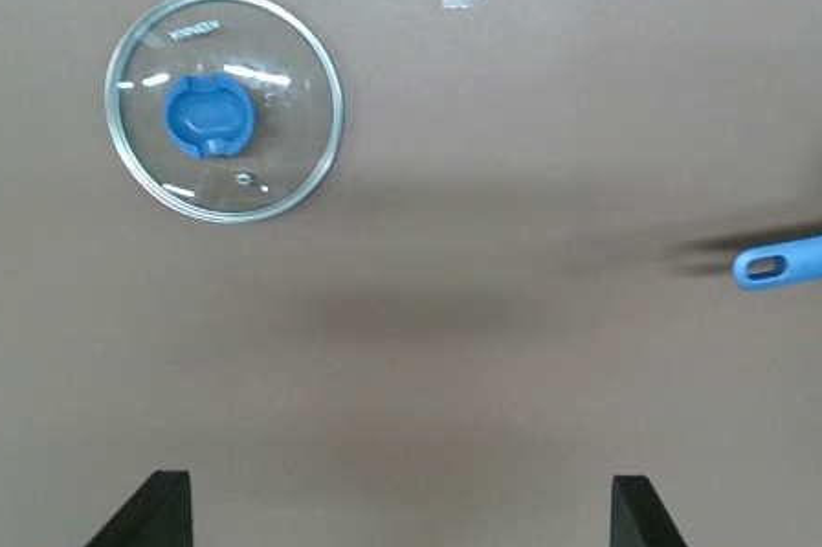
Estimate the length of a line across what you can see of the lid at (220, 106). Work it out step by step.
Actual span ≈ 17.1 cm
Opposite edges: (107, 106), (342, 106)
Span in pixels = 342 − 107 = 235 px
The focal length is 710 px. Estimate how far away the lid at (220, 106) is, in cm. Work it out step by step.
Depth = focal length × actual span / span in pixels = 710 × 17.1 / 235 = 51.7 cm
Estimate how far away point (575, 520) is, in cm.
61.2
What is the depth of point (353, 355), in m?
0.57
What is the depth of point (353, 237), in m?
0.55
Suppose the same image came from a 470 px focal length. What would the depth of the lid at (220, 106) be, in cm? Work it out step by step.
Depth = focal length × actual span / span in pixels = 470 × 17.1 / 235 = 34.2 cm
